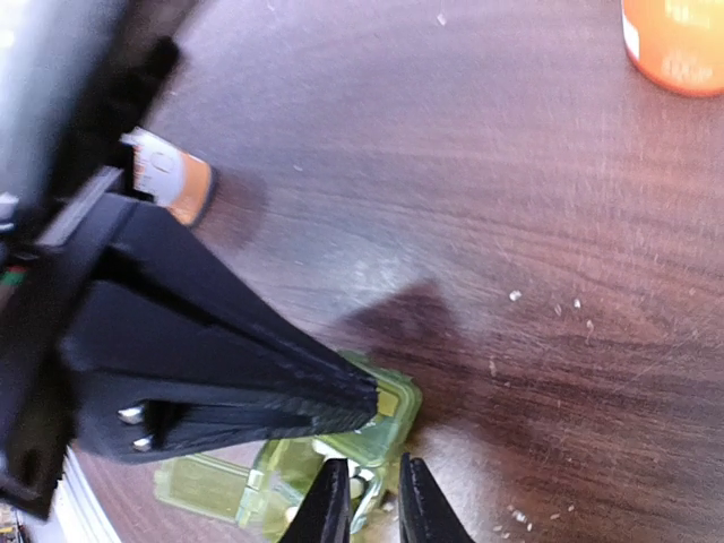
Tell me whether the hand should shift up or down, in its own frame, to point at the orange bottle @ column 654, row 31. It's up.
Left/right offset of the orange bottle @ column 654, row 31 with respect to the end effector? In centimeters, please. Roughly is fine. About 10 centimeters to the right.
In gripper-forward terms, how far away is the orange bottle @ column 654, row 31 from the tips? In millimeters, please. About 49 millimeters along the axis.
